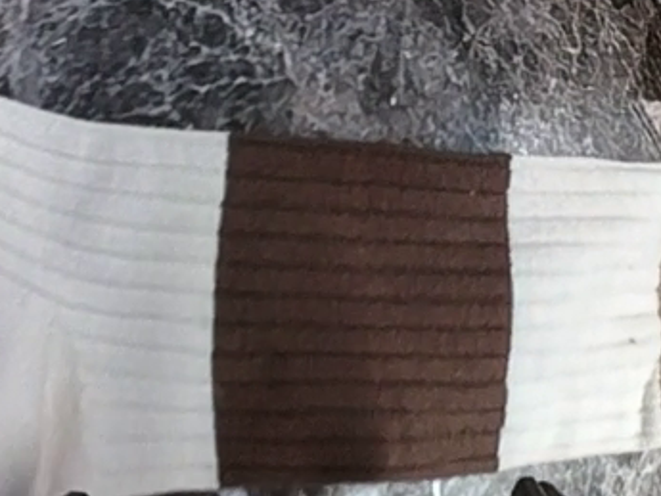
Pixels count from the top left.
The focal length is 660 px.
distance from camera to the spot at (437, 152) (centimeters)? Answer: 14.7 centimeters.
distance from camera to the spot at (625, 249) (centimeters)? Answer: 15.3 centimeters.
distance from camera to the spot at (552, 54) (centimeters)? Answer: 15.3 centimeters.
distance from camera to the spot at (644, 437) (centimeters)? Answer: 15.3 centimeters.
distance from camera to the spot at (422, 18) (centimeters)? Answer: 14.8 centimeters.
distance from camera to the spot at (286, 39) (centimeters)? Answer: 14.3 centimeters.
